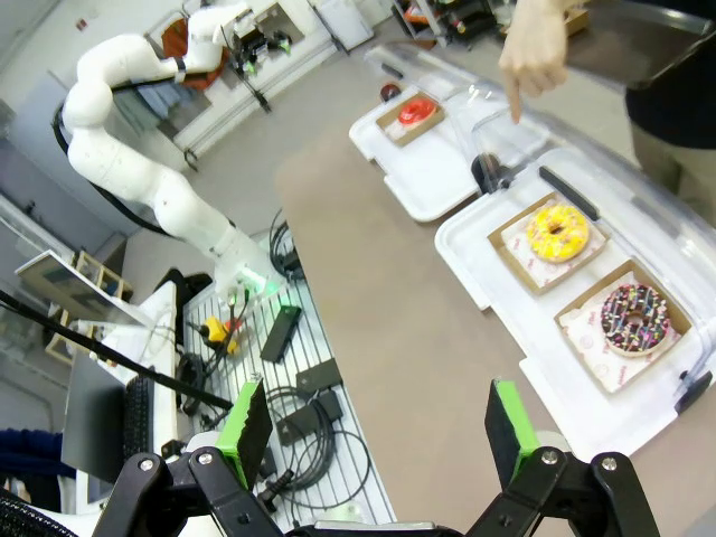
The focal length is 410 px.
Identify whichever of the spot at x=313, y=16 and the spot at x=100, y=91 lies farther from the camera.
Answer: Looks like the spot at x=313, y=16.
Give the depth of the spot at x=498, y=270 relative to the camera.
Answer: Its depth is about 23 in.
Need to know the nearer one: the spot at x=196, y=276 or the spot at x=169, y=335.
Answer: That would be the spot at x=169, y=335.
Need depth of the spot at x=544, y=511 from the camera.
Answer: Roughly 3 in.
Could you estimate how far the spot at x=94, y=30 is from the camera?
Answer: I'd say 108 in.
